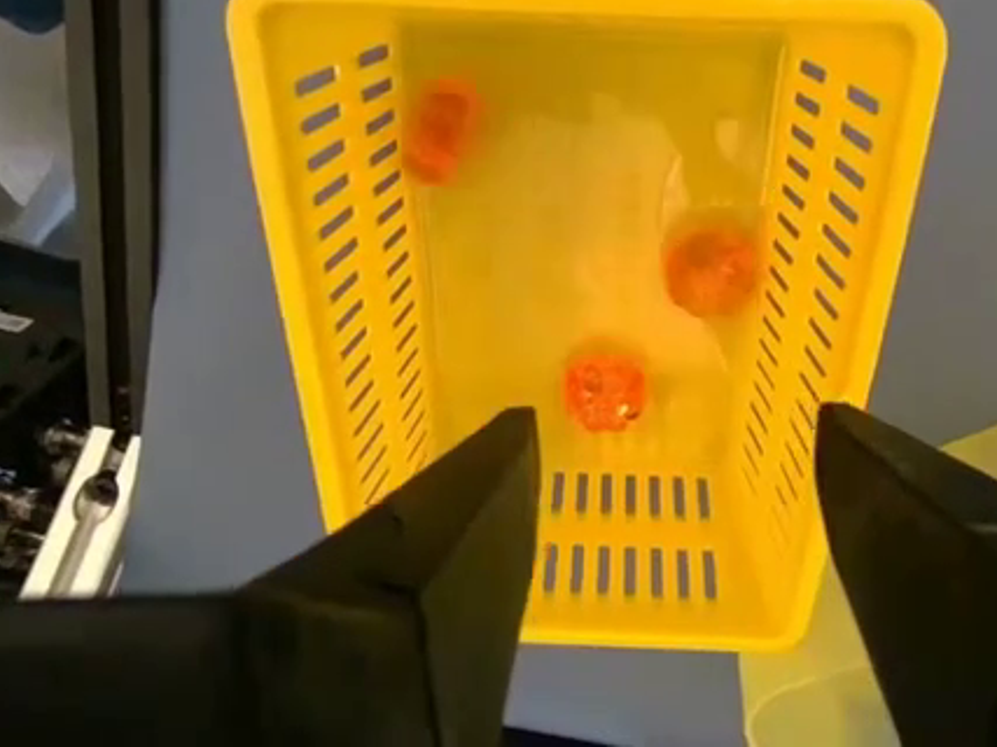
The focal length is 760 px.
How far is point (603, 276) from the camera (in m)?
0.199
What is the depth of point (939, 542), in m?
0.073
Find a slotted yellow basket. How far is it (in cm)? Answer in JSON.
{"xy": [587, 278], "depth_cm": 20.0}
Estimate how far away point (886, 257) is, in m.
0.135
